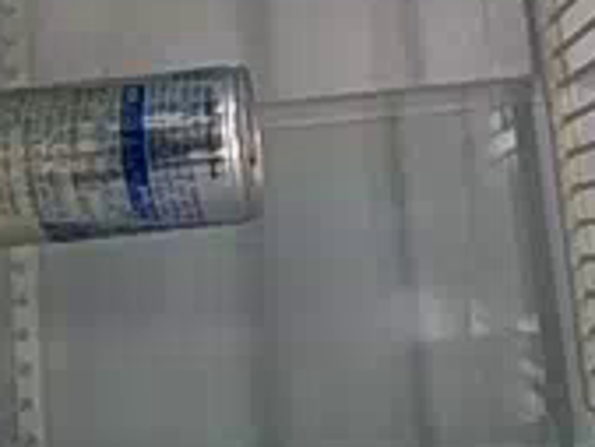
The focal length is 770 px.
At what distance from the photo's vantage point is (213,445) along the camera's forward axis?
40.4cm

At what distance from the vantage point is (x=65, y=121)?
22.7cm

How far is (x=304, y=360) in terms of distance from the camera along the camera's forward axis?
404mm

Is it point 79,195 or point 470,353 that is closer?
point 79,195

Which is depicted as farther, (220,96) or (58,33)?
(58,33)

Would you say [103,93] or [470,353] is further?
[470,353]

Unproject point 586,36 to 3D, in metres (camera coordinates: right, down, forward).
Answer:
(0.135, -0.088, 0.365)

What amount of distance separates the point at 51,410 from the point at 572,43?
319 mm

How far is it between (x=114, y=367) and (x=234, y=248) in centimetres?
9.0

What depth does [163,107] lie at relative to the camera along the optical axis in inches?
8.90

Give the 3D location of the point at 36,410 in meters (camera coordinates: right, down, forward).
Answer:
(-0.133, 0.095, 0.387)

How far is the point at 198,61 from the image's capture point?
0.400 meters

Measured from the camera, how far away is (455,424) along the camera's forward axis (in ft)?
1.313

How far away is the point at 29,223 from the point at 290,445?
21.9 centimetres

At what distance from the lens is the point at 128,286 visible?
407mm

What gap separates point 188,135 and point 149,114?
14 mm

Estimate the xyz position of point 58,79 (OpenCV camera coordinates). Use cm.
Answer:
(-13.1, -7.9, 40.3)

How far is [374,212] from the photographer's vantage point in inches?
15.97

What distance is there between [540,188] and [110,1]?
0.248 metres

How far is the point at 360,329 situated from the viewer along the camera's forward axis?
0.404 m

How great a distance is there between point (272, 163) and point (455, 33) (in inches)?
4.56
